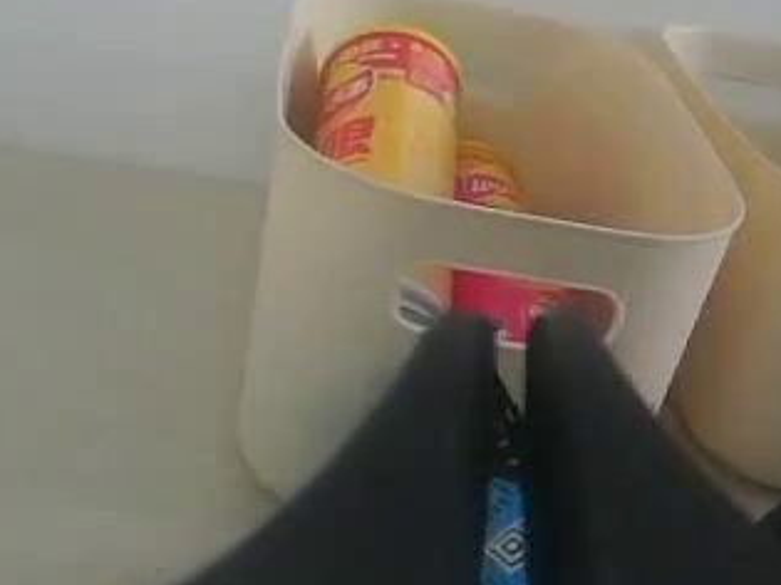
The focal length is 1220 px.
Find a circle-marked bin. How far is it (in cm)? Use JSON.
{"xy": [635, 206], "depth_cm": 56.0}
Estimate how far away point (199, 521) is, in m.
0.442
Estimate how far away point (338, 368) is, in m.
0.426
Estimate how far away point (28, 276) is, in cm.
56.5
